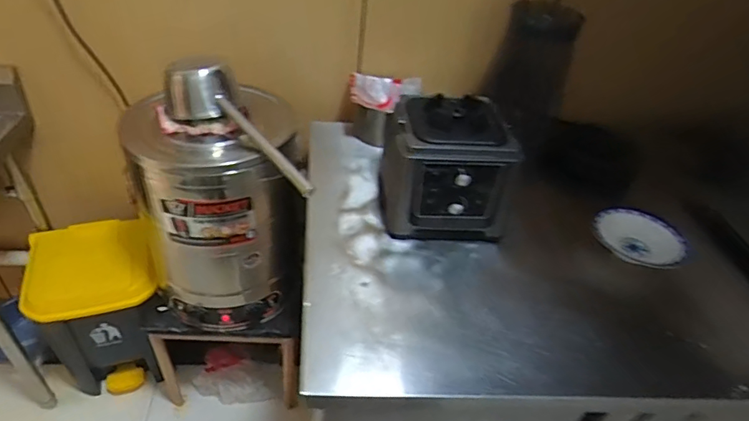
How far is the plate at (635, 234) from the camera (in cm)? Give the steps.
Opposite edges: (592, 222), (688, 254)
True size ≈ 20.1 cm
Apparent size = √((688 - 592)² + (254 - 222)²) = 101 px
Focal length ≈ 480 px
Depth = focal length × true size / apparent size = 480 × 20.1 / 101 = 95.5 cm
